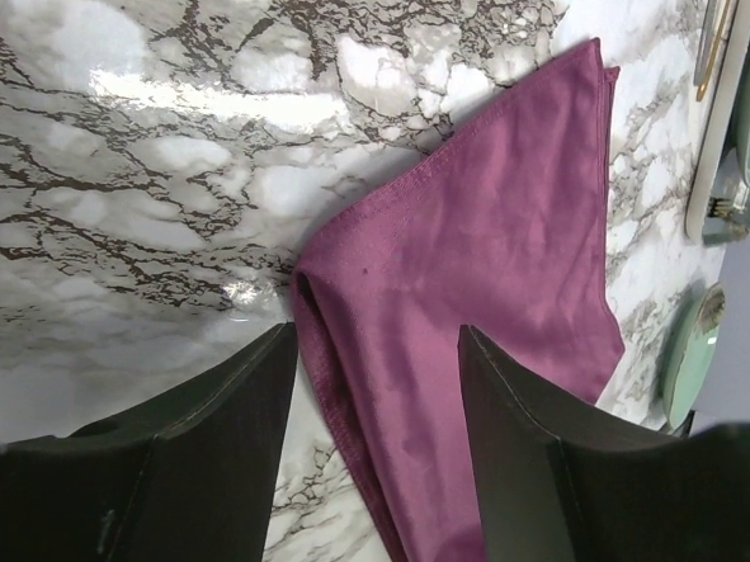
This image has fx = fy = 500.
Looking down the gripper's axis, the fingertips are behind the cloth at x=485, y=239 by 8.8 cm.
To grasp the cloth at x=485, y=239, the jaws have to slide right.
